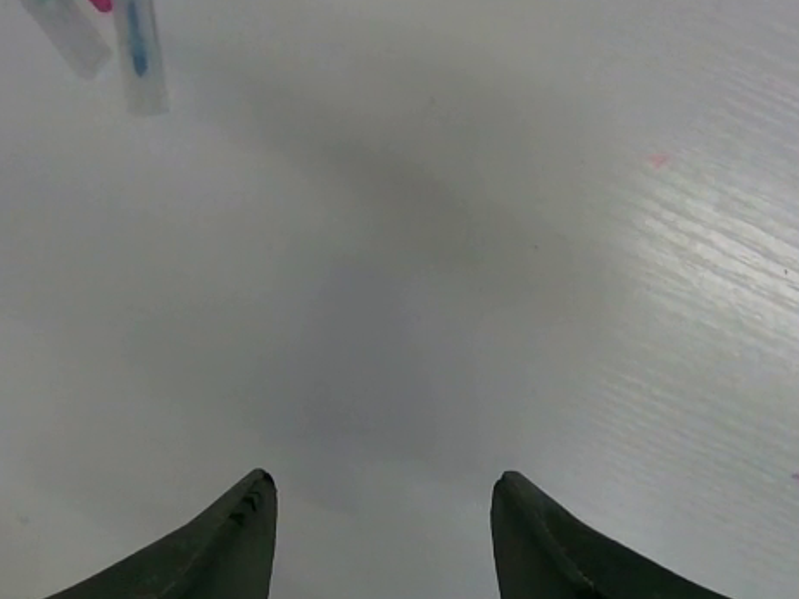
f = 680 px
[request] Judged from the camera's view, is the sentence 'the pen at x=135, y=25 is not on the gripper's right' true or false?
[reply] true
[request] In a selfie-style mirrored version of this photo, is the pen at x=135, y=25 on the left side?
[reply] no
